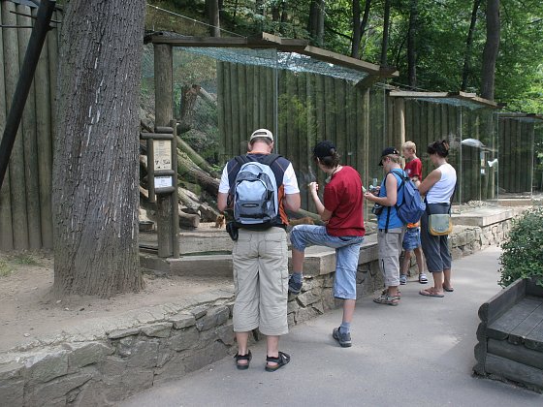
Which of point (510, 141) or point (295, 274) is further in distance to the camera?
point (510, 141)

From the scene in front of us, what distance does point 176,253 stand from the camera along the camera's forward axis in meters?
5.54

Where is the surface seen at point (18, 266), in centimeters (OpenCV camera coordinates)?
(-254, 64, 524)

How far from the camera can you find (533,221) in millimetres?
4804

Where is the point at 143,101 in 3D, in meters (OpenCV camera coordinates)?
(-1.50, -1.20, 6.10)

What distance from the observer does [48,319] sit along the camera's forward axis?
3.85 metres

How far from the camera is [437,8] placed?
56.0 feet

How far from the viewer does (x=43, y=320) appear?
3830 mm

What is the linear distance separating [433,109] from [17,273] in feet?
26.8

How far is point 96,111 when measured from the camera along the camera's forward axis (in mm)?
4244

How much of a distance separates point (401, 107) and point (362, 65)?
2.94 m

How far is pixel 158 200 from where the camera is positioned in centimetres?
547

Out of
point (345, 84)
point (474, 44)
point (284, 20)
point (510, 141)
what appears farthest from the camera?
point (474, 44)

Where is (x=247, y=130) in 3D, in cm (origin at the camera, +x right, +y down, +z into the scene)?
(-29, -88, 629)

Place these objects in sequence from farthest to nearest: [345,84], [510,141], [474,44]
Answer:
1. [474,44]
2. [510,141]
3. [345,84]

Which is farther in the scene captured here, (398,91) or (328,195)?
(398,91)

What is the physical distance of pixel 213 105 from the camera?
20.4 ft

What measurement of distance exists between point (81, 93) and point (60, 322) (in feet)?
5.93

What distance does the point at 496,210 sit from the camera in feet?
35.4

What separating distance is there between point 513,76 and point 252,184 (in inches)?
684

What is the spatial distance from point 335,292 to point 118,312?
187 cm

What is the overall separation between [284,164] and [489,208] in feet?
27.5

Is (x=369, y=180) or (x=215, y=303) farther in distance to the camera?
(x=369, y=180)
